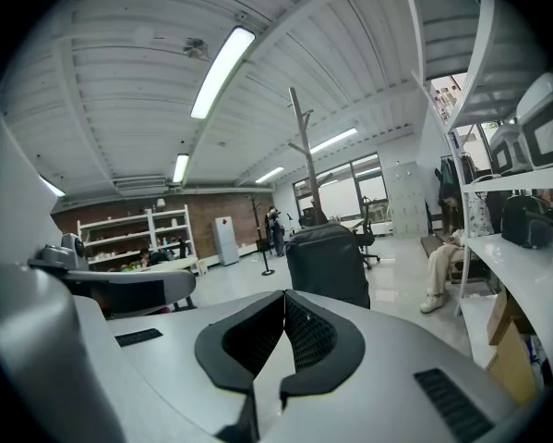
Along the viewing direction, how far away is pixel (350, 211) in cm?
414
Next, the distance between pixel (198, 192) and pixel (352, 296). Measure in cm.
472
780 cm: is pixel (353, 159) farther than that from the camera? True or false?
False.
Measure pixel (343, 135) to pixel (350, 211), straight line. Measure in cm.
246
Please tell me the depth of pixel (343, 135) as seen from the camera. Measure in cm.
241
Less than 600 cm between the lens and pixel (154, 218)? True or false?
True.
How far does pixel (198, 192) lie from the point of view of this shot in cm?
409
